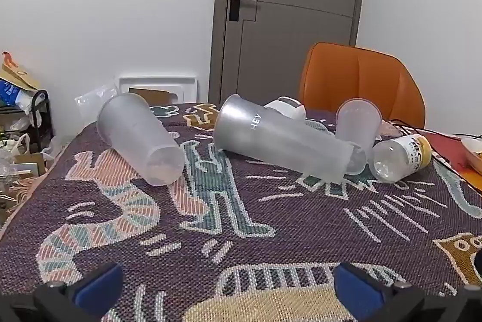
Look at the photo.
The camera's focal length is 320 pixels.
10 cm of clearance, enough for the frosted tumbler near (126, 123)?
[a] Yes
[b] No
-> a
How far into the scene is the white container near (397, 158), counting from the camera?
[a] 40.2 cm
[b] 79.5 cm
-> a
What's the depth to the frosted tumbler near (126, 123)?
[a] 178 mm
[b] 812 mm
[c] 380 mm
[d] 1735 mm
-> c
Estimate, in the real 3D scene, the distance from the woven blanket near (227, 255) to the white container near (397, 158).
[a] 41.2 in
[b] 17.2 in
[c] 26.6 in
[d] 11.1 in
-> d
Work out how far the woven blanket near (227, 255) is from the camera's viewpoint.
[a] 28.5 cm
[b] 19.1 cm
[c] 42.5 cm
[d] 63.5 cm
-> a
